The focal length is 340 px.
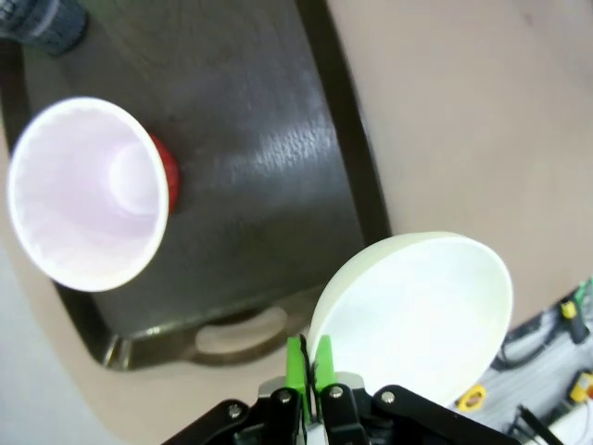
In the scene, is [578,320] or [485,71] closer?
[485,71]

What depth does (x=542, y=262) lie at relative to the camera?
12.87 inches

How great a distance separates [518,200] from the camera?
0.992 ft

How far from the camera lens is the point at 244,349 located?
26.4cm

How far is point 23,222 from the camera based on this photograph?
14.1 centimetres

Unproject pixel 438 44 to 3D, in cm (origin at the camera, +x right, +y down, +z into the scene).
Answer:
(13.0, -16.6, 25.6)

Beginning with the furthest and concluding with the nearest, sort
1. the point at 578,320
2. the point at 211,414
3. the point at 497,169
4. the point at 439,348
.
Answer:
the point at 578,320 → the point at 497,169 → the point at 439,348 → the point at 211,414

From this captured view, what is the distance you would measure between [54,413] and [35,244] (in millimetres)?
299

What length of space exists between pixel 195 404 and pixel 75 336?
0.463 feet

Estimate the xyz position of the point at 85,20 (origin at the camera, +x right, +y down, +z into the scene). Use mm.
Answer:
(-177, -174, 204)

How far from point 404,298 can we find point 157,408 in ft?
0.954

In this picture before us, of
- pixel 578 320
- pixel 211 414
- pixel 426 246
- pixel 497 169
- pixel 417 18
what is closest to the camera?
pixel 211 414

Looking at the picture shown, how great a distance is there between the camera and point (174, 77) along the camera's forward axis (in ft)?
0.760

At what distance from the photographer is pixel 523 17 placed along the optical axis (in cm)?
25.7

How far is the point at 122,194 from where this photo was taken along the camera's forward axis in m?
0.244

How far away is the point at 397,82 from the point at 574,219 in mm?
295

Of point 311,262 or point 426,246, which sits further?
point 311,262

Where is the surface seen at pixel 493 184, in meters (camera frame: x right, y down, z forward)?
(0.196, -0.043, 0.293)

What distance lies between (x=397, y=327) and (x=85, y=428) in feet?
1.265

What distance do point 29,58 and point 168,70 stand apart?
5.65 inches

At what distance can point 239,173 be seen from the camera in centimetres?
25.6

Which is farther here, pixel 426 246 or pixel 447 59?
pixel 447 59

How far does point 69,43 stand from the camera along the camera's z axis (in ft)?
0.661
